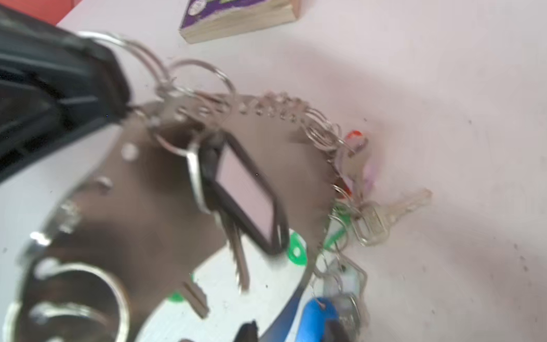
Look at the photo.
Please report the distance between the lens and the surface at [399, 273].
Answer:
From where the picture was taken, the surface at [399, 273] is about 20.9cm away.
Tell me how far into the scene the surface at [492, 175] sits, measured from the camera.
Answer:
The camera's distance to the surface at [492, 175] comes out to 21.1cm.
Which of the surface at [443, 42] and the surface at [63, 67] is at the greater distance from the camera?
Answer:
Out of the surface at [443, 42] and the surface at [63, 67], the one further from the camera is the surface at [443, 42].
